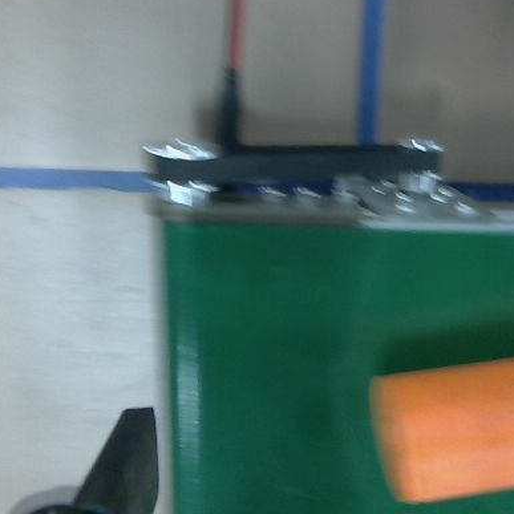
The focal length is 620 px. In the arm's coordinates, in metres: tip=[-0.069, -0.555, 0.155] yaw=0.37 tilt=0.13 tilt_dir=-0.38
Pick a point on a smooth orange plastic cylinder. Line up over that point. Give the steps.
Smooth orange plastic cylinder: pixel (452, 427)
Spot straight below the gripper: (301, 294)
Offset right in the image ≈ 0.055 m
Offset up in the image ≈ -0.048 m
Image right, in the arm's axes = (cos(yaw), sin(yaw)) = (cos(0.37), sin(0.37)) = (0.932, 0.362)
Image up, in the arm's axes = (-sin(yaw), cos(yaw)) = (-0.362, 0.932)
Move = offset right * image right + offset up * image up = 0.055 * (0.932, 0.362) + (-0.048) * (-0.362, 0.932) = (0.069, -0.025) m
New position = tip + move = (-0.069, -0.555) + (0.069, -0.025) = (0.000, -0.580) m
Distance to move = sqrt(0.069^2 + (-0.025)^2) = 0.073 m
Lined up before the move (within 0.02 m)? 0.073 >= 0.02, so no
